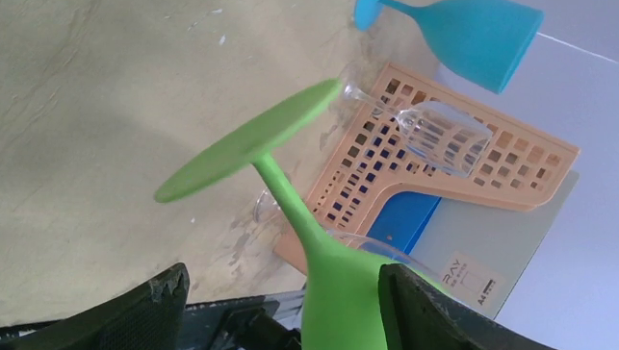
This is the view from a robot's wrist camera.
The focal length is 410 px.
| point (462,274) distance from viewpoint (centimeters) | 58.4 |
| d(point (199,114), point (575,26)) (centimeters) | 84.1 |
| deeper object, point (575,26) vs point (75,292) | point (575,26) |
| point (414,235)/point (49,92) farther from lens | point (414,235) |
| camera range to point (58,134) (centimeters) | 22.1 |
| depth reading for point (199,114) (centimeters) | 31.0 |
